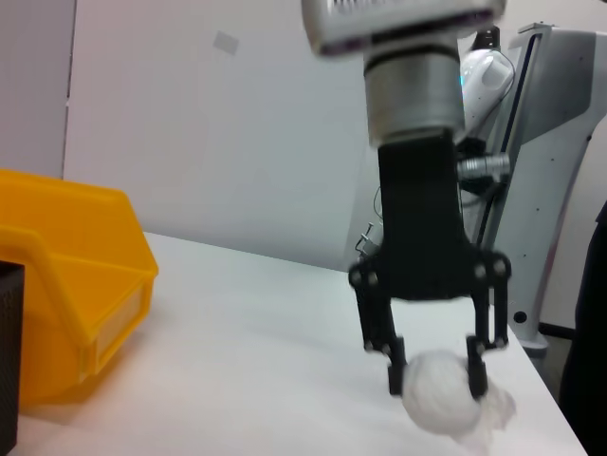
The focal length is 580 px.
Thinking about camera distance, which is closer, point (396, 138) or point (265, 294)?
point (396, 138)

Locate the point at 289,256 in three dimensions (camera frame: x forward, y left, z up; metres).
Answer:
(0.817, 0.010, -0.038)

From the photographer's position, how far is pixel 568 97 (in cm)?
187.1

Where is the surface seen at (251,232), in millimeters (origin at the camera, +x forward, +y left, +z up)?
(811, 64, -3)

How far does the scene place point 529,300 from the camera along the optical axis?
2.090 meters

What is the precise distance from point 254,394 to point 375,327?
0.437 feet

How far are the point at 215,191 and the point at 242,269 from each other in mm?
146

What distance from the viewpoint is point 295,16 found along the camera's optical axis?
2.421ft

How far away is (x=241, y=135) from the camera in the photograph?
30.65 inches

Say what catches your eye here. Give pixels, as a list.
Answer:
- ball (439, 397)

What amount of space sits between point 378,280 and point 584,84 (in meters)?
1.828

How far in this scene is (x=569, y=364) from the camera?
137.0 cm

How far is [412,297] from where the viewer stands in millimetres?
330

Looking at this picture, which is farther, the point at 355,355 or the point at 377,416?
the point at 355,355

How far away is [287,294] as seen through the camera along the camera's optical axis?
0.649m

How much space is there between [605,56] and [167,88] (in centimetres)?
161.4

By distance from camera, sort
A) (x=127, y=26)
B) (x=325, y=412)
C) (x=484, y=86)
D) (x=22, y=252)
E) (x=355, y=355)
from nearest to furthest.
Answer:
(x=22, y=252)
(x=325, y=412)
(x=355, y=355)
(x=127, y=26)
(x=484, y=86)

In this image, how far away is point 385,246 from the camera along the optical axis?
1.095ft
